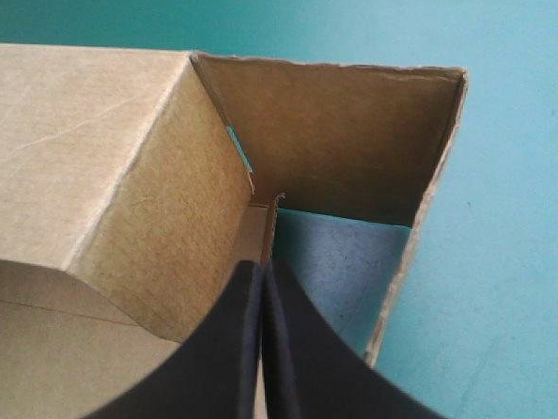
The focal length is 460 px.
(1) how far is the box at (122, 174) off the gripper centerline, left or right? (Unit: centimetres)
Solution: 5 left
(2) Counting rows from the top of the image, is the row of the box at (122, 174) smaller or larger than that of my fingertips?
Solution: smaller
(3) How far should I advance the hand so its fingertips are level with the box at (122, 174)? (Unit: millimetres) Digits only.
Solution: 42
